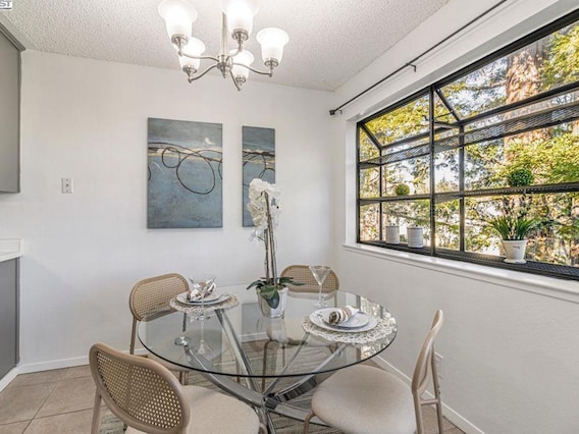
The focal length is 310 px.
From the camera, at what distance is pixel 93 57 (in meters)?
2.41

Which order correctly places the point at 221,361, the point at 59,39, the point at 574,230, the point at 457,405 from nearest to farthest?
the point at 221,361
the point at 574,230
the point at 457,405
the point at 59,39

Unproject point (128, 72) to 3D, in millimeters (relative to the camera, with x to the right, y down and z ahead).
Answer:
(-1344, -1205, 2525)

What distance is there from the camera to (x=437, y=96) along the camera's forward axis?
2.17 meters

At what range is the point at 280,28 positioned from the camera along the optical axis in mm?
2083

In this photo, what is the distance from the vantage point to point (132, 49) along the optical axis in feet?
7.59

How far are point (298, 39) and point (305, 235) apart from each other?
5.62 feet

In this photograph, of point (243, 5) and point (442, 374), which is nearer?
point (243, 5)

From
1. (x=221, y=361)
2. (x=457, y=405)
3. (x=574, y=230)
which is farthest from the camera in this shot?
(x=457, y=405)

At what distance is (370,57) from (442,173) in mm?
1128

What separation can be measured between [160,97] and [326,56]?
1435mm

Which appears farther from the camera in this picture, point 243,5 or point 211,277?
point 211,277

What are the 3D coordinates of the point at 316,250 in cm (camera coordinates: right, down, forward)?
(27, 34, 315)

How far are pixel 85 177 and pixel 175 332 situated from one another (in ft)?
5.72

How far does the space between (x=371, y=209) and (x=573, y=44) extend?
170 centimetres

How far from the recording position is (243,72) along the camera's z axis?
1.78 meters

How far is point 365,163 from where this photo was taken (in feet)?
9.67

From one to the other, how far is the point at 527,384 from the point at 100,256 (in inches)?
112

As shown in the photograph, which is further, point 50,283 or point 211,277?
point 50,283

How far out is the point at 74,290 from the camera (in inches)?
94.4

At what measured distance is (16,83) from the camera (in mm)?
2228

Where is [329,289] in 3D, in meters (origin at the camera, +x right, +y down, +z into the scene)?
(0.29, 0.54, 2.29)

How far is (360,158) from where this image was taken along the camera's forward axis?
9.93 feet
